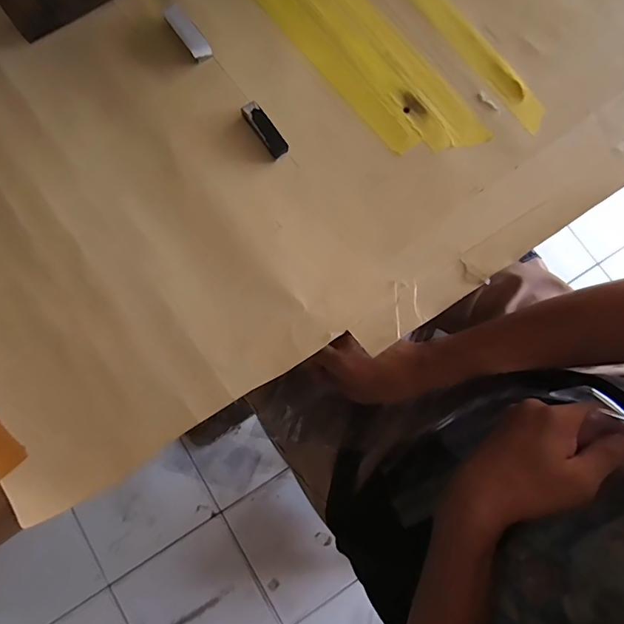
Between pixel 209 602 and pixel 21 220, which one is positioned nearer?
pixel 21 220

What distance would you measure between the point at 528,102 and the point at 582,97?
35 mm

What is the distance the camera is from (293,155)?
25.6cm

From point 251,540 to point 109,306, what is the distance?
3.412 feet

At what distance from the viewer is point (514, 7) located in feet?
0.939

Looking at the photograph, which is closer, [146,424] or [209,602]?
[146,424]

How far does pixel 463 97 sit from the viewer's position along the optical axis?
274 mm

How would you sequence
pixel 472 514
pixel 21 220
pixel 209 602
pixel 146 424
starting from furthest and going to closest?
pixel 209 602, pixel 472 514, pixel 21 220, pixel 146 424

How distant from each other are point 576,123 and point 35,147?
32.9 cm

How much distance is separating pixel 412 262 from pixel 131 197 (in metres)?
0.164

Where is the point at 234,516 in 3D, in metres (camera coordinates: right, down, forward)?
(-0.198, 0.522, 1.093)

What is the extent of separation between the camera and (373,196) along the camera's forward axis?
25.5 centimetres

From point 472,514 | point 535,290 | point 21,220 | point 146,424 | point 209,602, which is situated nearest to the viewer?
point 146,424

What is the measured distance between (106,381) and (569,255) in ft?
4.652

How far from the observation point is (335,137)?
10.30 inches

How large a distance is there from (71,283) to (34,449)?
0.087 m

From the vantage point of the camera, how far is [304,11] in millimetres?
281

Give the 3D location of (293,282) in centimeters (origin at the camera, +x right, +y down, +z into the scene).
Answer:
(-1.0, -1.6, 23.4)

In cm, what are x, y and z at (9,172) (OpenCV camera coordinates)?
(-17.6, -8.1, 24.8)

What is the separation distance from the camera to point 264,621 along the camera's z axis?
106.2 centimetres

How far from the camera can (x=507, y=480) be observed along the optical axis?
29.2 cm

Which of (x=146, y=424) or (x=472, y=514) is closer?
(x=146, y=424)

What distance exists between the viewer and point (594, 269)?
1.308 m
